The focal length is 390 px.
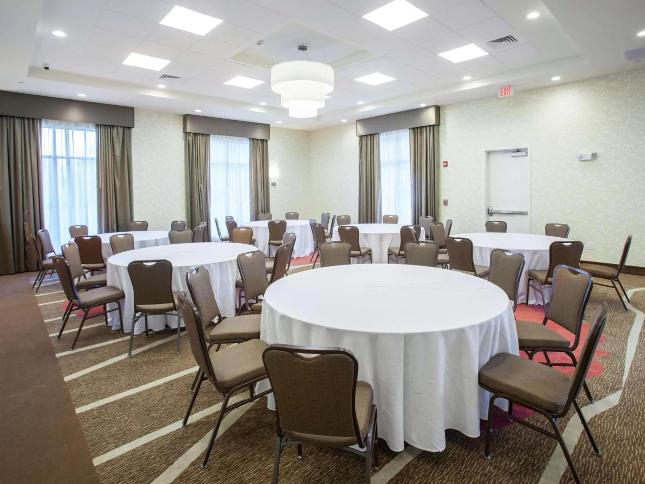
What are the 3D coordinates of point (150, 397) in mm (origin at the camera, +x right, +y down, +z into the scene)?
(-1254, 1133, 2869)

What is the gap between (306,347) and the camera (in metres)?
1.47

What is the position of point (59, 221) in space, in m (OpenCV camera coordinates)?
(-5.19, -0.41, 7.81)

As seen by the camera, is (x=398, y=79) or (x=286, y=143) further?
(x=286, y=143)

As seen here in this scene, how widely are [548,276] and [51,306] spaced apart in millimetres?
6194

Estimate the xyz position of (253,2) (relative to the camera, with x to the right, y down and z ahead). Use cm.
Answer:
(-72, -252, 410)

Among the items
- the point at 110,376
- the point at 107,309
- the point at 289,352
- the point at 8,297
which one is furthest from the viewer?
the point at 8,297

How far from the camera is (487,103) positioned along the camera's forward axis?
7.70 meters

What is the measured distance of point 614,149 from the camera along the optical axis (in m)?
6.21

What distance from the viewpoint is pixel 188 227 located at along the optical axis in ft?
30.9

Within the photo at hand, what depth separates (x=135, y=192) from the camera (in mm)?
8680

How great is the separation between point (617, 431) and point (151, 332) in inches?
160

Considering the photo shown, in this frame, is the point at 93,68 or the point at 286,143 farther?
the point at 286,143

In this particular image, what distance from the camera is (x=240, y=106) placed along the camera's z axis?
8.80 metres

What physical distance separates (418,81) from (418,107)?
1556mm

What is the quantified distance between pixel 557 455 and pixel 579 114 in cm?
642

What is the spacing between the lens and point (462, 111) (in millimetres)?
8114

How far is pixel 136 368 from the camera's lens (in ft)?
11.0

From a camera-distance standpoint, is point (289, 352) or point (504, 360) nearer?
point (289, 352)

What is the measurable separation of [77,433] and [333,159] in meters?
9.48

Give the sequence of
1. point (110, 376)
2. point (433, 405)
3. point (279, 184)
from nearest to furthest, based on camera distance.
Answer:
1. point (433, 405)
2. point (110, 376)
3. point (279, 184)

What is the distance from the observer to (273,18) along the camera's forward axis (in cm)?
448

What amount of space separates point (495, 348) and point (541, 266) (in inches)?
114
